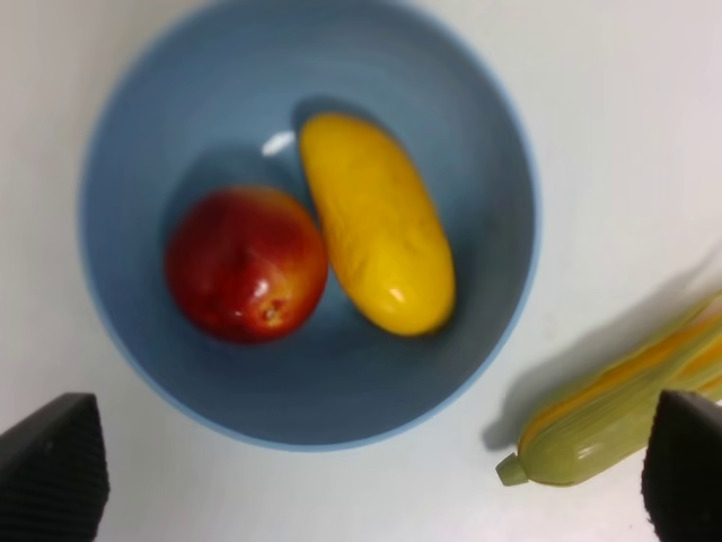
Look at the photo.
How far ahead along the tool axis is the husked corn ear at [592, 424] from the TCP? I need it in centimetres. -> About 19.5 centimetres along the axis.
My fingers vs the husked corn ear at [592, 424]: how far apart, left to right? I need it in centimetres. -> About 12.1 centimetres right.
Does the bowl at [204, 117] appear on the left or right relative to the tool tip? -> The answer is left.
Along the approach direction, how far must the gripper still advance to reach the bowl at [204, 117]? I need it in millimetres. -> 248 millimetres from the fingertips.
